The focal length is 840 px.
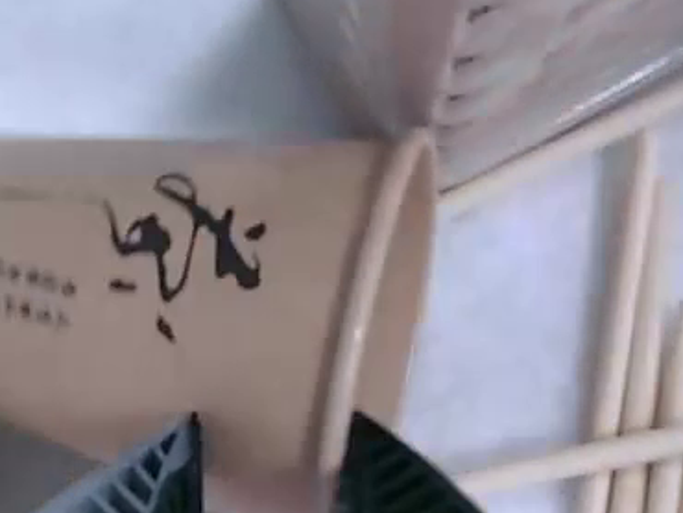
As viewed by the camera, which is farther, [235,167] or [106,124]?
[106,124]

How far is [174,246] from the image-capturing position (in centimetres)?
12.2

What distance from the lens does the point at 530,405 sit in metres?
0.17

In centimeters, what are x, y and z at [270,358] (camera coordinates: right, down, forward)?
(-1.0, 1.4, 11.5)

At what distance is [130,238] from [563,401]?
9.3cm

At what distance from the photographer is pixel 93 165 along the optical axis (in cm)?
13.5

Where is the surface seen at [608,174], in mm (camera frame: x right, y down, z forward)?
(52, -16, 175)

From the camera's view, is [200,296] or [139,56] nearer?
[200,296]

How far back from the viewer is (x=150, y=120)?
17.5cm

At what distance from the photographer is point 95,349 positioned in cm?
12.3

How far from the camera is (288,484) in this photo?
0.12 metres

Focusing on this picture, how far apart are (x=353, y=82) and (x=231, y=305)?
0.192 ft

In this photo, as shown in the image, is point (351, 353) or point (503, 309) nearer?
point (351, 353)

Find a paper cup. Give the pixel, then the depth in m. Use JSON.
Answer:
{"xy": [124, 303], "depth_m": 0.122}

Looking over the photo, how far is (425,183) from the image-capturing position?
149mm

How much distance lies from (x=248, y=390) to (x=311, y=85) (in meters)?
0.08

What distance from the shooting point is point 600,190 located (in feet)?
0.57
